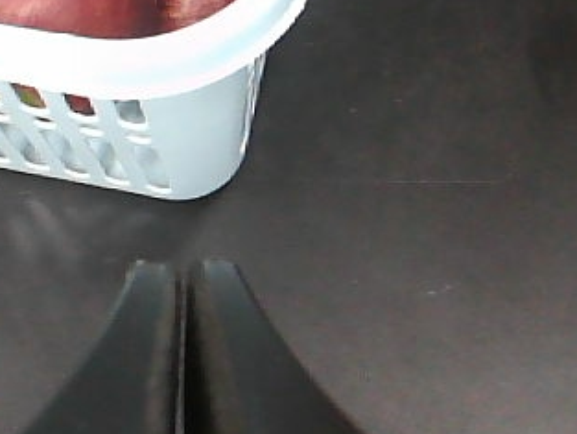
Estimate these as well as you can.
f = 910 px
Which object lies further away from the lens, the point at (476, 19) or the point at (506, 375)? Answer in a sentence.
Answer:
Between the point at (476, 19) and the point at (506, 375), the one lying at greater depth is the point at (476, 19).
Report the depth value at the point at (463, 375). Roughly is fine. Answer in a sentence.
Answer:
From the lens, the point at (463, 375) is about 13 inches away.
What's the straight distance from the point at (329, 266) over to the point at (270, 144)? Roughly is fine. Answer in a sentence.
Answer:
The 3D distance between the point at (329, 266) and the point at (270, 144) comes to 2 inches.
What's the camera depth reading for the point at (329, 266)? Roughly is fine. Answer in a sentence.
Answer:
The point at (329, 266) has a depth from the camera of 14 inches.
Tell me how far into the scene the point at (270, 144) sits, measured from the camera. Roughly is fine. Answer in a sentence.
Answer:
In camera coordinates, the point at (270, 144) has a depth of 14 inches.
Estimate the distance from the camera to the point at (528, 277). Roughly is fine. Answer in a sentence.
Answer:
In this image, the depth of the point at (528, 277) is roughly 14 inches.
